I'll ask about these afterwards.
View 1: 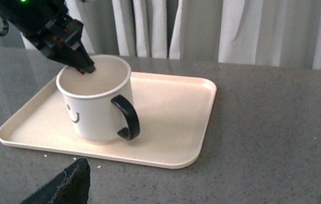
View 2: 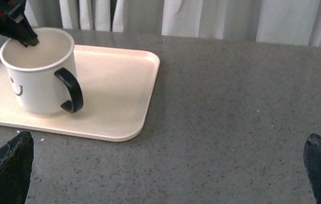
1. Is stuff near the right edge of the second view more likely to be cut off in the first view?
yes
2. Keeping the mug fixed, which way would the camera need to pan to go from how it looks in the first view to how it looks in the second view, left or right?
right
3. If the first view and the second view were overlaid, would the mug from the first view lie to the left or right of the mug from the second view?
right
